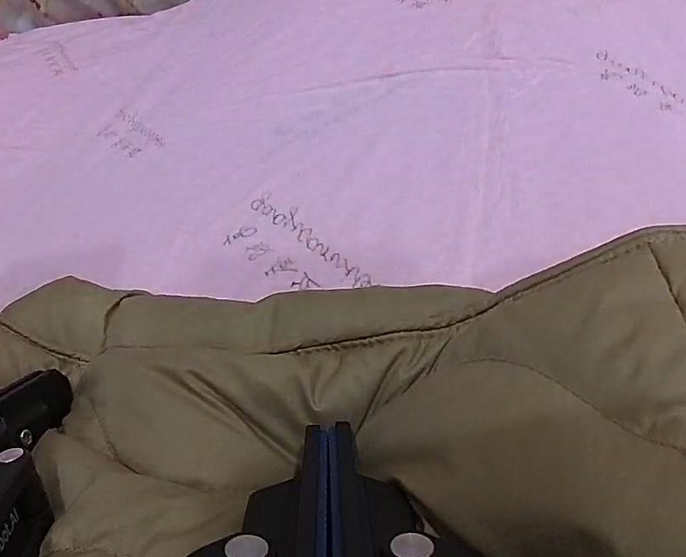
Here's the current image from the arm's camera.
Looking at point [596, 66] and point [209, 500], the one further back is point [596, 66].
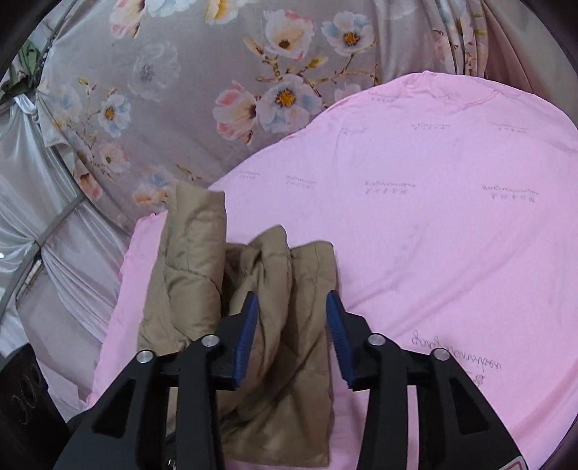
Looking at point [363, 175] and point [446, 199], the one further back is point [363, 175].
